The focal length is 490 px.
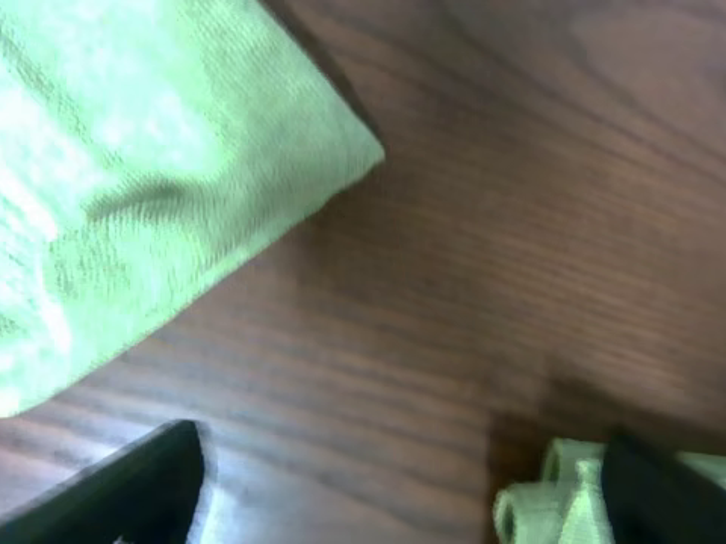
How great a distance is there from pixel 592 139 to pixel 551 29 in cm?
5.7

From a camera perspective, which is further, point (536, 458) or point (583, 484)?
point (536, 458)

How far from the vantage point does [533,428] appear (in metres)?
0.223

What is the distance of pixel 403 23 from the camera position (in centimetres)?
22.0

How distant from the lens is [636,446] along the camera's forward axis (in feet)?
0.254

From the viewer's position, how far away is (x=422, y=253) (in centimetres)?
21.8

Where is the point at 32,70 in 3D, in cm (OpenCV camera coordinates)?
(-10.6, -6.5, 16.5)

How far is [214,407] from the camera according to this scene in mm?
204

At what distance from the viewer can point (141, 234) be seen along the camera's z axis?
0.179m

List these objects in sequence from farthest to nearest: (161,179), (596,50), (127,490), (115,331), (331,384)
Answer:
(596,50)
(331,384)
(115,331)
(161,179)
(127,490)

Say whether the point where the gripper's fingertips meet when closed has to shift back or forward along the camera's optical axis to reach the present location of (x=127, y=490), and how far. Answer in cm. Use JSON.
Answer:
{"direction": "back", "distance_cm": 2.4}

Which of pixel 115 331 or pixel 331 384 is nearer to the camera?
pixel 115 331

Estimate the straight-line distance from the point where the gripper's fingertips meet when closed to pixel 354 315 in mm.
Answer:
120

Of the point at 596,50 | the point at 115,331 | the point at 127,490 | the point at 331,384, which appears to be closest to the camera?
the point at 127,490

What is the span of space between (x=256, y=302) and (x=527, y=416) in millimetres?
133

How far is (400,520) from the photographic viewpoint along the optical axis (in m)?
0.213

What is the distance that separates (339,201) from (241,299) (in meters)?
0.058

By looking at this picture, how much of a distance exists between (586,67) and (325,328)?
0.584 feet

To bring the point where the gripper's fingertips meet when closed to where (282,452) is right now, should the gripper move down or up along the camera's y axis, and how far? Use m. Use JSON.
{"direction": "down", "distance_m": 0.041}

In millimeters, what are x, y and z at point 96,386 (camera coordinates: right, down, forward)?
(-104, 45, 198)

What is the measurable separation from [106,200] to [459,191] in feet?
0.459

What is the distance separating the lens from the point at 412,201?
218 mm

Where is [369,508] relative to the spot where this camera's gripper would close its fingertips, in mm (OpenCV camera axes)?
(-3, 68, 117)

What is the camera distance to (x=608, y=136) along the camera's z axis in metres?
0.234

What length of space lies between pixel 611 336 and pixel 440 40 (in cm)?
16.2

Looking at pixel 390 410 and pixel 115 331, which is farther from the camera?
pixel 390 410

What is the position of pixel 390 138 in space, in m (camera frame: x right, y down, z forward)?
(0.013, -0.059, 0.218)
